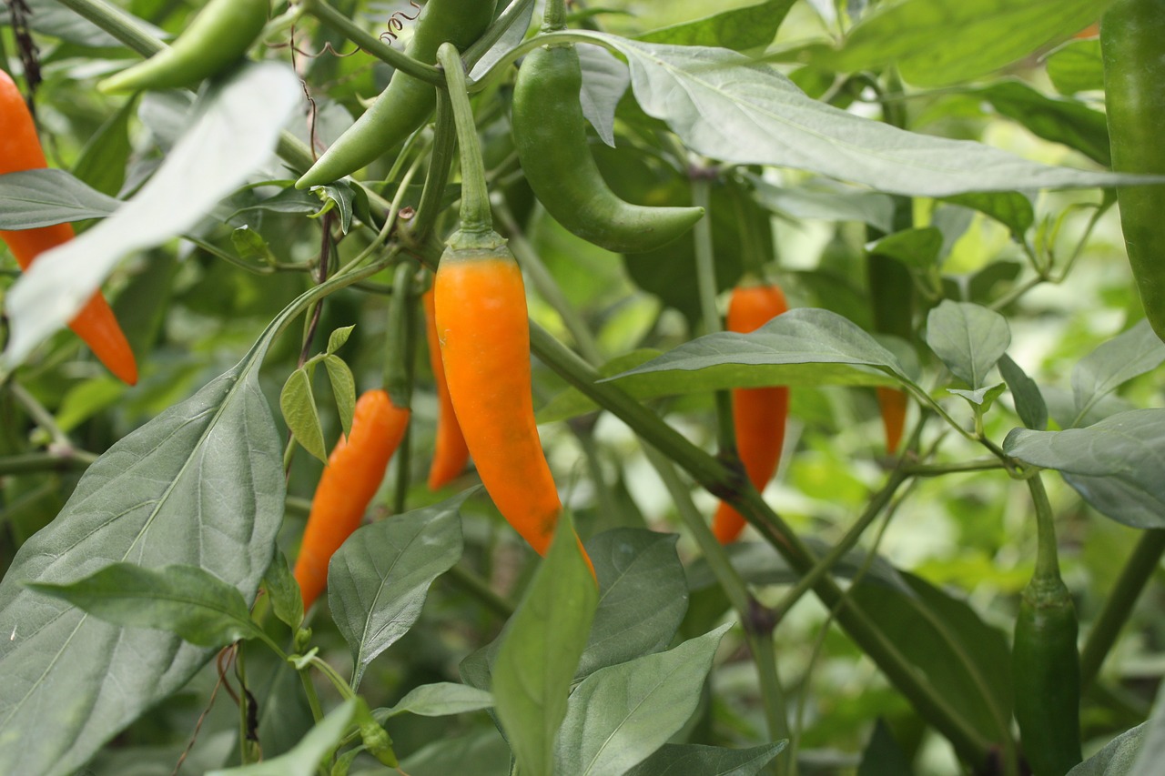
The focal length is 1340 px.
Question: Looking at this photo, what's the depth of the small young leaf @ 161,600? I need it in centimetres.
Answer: 25.4 centimetres

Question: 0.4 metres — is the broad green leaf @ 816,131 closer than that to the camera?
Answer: yes

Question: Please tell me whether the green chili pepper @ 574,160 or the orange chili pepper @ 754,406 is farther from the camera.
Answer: the orange chili pepper

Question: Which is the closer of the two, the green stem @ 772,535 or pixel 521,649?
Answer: pixel 521,649

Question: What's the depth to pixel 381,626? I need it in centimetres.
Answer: 29.9 centimetres

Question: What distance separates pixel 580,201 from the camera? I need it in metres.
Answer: 0.302 metres

